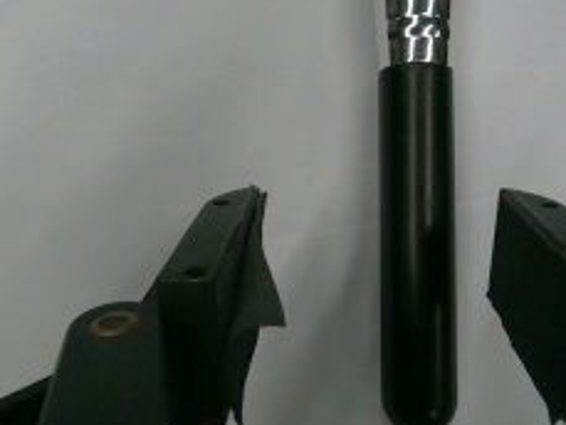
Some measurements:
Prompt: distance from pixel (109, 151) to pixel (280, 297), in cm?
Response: 5.3cm

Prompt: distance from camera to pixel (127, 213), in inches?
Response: 5.1in

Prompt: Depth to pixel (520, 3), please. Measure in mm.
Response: 129mm

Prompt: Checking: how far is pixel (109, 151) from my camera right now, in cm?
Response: 13.1cm

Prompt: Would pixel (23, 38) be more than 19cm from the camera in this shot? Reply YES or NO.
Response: NO

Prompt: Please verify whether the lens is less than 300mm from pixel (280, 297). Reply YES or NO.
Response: YES

